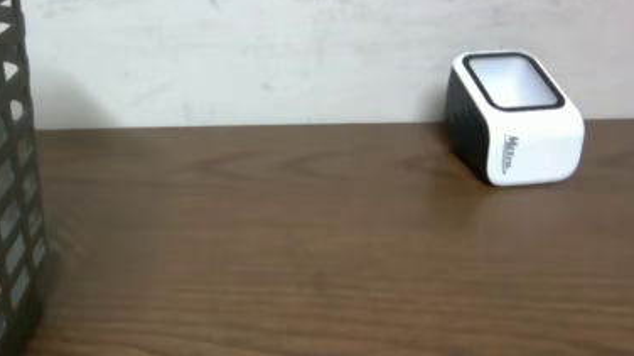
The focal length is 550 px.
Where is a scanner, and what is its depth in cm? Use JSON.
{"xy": [516, 117], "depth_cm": 46.4}
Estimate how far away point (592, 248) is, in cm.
40.7
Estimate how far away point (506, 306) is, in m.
0.356
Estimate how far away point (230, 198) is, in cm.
48.0
